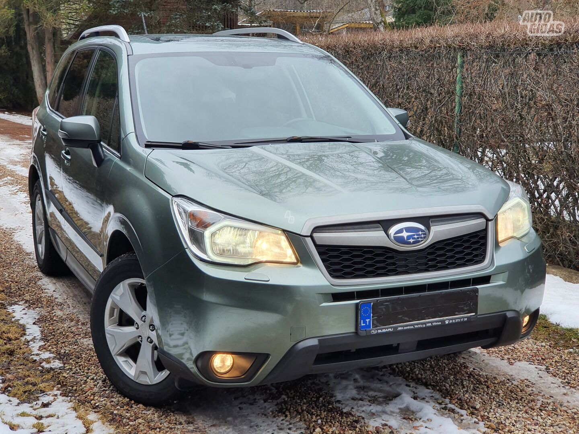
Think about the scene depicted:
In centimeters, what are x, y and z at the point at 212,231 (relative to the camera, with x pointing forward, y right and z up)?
(259, -31, -6)

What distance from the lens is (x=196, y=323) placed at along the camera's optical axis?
2.54 meters

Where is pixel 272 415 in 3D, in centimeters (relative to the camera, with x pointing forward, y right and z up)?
(308, -8, -97)

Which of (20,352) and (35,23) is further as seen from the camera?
(35,23)

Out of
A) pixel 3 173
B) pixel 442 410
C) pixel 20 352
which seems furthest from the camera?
pixel 3 173

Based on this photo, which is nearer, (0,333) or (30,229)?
(0,333)

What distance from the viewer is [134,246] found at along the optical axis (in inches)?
115

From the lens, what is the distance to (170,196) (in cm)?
276

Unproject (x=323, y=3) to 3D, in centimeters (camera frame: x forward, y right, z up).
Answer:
(3662, 196, 1230)

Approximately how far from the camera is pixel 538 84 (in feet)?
18.3

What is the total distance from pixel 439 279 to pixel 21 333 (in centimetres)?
280

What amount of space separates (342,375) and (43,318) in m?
2.20

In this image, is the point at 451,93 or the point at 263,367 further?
the point at 451,93

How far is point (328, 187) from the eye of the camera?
2.78 m

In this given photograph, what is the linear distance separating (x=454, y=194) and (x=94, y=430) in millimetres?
1957

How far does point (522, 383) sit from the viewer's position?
3555 millimetres

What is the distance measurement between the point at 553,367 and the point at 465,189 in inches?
63.3

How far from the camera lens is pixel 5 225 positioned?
7.38m

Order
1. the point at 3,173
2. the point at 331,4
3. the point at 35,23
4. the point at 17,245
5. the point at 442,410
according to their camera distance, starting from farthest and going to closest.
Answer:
the point at 331,4 → the point at 35,23 → the point at 3,173 → the point at 17,245 → the point at 442,410

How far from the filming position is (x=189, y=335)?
257cm

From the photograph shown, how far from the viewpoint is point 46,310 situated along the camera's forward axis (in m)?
4.55

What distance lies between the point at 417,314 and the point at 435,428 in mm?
666

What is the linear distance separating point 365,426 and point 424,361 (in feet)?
2.91
